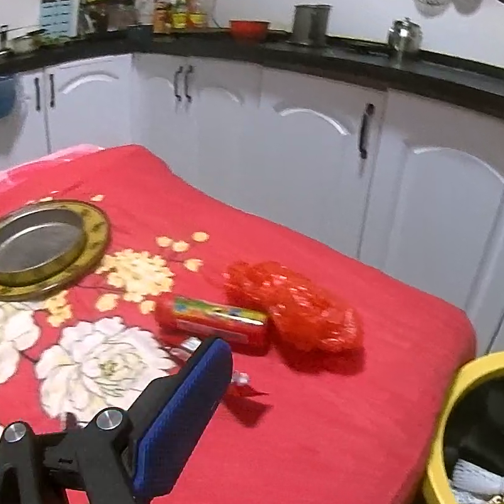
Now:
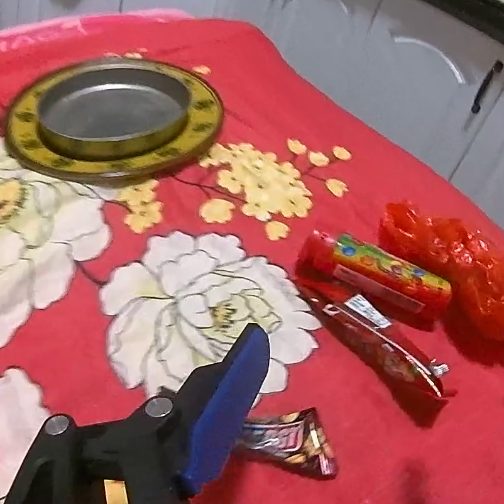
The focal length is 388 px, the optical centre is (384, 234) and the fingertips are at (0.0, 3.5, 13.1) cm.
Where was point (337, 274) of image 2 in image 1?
[179, 327]
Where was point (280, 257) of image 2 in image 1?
[149, 324]
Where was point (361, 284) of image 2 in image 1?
[197, 330]
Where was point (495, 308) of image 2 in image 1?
[286, 324]
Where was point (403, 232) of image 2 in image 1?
[231, 284]
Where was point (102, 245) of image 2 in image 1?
[34, 338]
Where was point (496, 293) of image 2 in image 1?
[284, 313]
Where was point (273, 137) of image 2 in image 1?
[147, 239]
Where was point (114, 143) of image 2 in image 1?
[36, 269]
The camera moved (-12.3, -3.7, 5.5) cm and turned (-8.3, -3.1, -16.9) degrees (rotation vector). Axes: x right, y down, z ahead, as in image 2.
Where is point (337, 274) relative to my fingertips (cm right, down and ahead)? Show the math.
In image 1: (179, 327)
Lens distortion: too large to triangulate
Depth by eye ≈ 21.7 cm
Right of the camera = (x - centre x) · depth / focal length = (337 - 384) · 21.7 / 388 = -2.6 cm
Down from the camera = (y - centre y) · depth / focal length = (274 - 234) · 21.7 / 388 = 2.2 cm
From the fingertips = (right, down, depth) - fingertips = (-2.6, 2.2, 21.7) - (0.0, 3.5, 13.1) = (-2.6, -1.3, 8.6) cm
Would closing now pinch that exact spot? no
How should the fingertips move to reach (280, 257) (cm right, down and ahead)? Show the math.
In image 1: (149, 324)
Lens distortion: too large to triangulate
Depth by eye ≈ 22.8 cm
Right of the camera ≈ -6.3 cm
Down from the camera ≈ 1.4 cm
From the fingertips = (right, down, depth) - fingertips = (-6.3, 1.4, 22.8) - (0.0, 3.5, 13.1) = (-6.3, -2.1, 9.7) cm
Would closing now pinch that exact spot? no
